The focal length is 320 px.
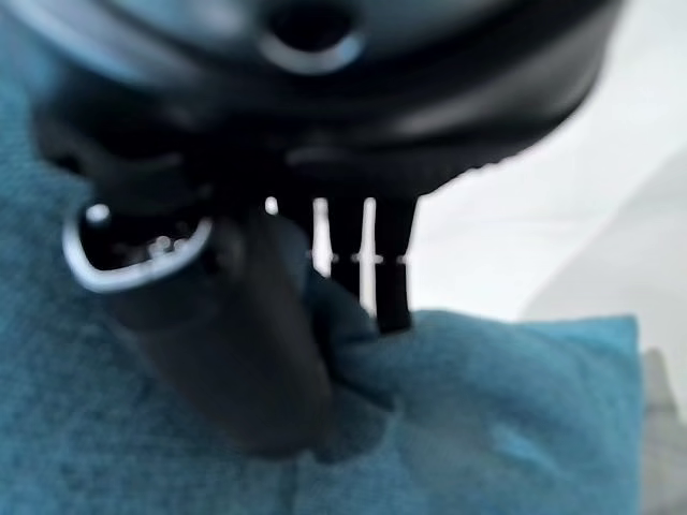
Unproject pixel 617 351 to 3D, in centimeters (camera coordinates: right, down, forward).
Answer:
(13.0, 3.9, 15.2)

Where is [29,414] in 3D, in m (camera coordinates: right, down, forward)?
(-0.068, 0.032, 0.069)

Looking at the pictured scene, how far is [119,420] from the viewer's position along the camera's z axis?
77mm

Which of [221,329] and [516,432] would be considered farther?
[516,432]

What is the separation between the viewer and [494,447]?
0.108 metres

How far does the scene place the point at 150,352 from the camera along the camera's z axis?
0.072m

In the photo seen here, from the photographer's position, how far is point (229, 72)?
51 mm

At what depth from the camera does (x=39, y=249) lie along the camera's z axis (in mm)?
73

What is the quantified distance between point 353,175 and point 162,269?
4.2 cm

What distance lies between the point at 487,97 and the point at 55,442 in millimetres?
112

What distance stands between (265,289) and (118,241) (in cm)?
3.1

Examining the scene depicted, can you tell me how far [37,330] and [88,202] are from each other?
0.033 m

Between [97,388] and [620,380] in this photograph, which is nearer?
[97,388]

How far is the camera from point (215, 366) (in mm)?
74

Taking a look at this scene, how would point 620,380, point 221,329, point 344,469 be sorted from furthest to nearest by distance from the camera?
1. point 620,380
2. point 344,469
3. point 221,329

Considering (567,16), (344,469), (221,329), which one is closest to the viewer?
(567,16)

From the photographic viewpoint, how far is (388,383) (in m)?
0.099

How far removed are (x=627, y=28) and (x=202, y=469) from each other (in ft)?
1.598

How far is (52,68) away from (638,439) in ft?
0.724

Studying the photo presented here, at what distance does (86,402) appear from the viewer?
0.075m

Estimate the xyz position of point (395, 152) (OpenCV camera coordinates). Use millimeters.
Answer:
(10, -22, 62)

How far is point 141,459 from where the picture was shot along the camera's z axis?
0.255 feet

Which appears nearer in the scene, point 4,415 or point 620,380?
point 4,415
